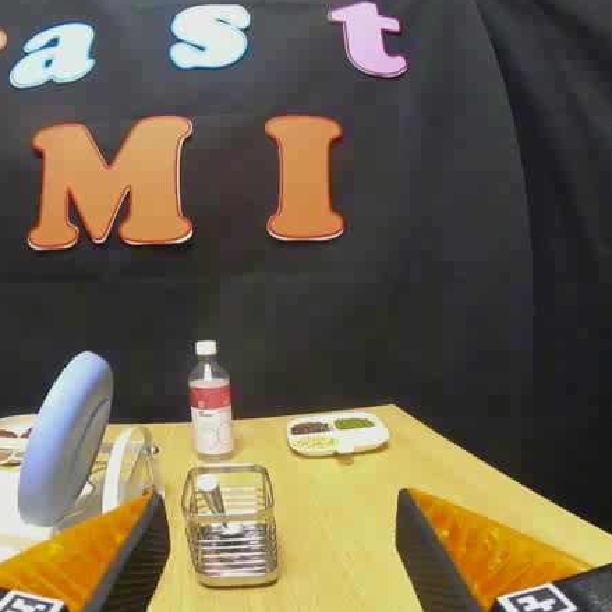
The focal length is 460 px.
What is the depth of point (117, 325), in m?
0.847
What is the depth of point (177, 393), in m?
0.861
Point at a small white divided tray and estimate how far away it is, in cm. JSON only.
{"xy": [367, 438], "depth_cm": 60.8}
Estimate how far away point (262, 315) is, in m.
0.861
